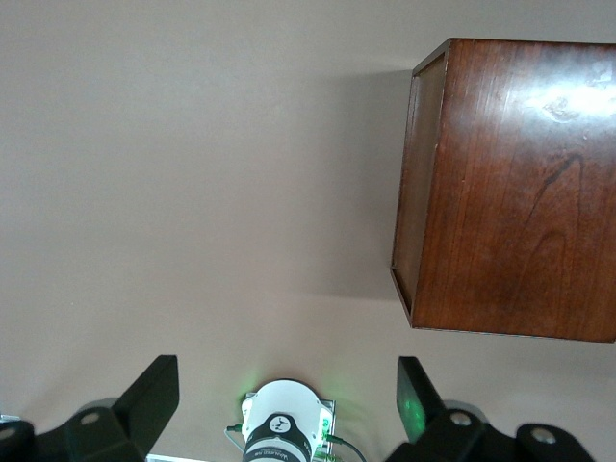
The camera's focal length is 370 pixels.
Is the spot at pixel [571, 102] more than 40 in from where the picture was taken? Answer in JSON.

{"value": false}

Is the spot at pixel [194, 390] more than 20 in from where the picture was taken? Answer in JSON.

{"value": true}

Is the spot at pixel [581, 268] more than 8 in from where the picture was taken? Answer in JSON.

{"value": true}

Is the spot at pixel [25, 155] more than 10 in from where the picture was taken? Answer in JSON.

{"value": true}

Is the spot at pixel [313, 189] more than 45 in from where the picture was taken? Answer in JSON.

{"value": false}

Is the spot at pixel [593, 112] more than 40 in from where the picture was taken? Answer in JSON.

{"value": false}

